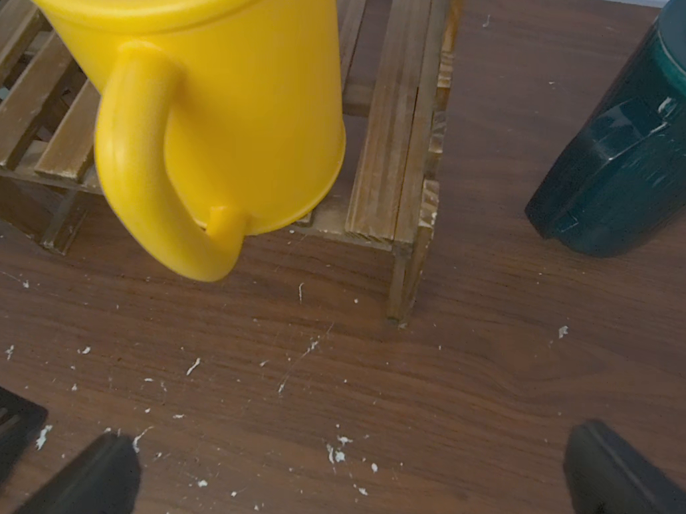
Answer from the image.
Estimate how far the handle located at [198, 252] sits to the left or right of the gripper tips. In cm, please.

left: 4.8

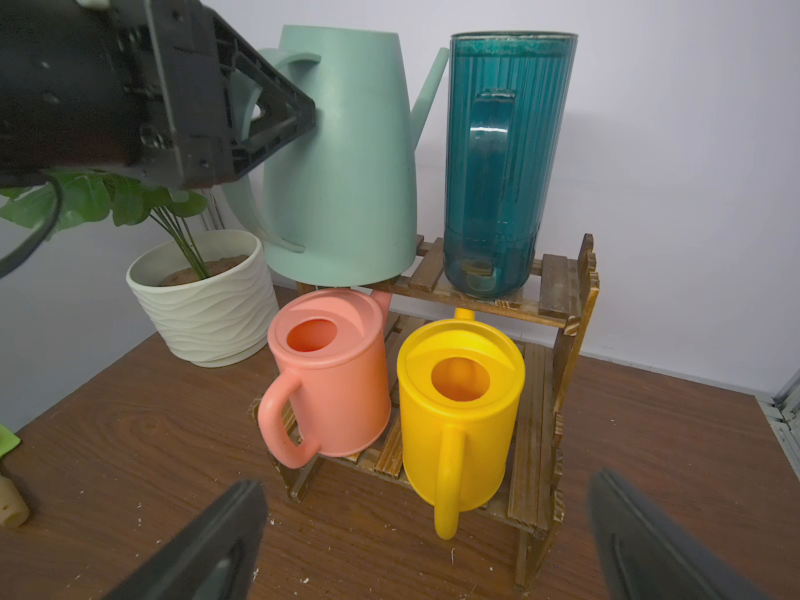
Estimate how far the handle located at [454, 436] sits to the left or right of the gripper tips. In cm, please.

right: 2.3

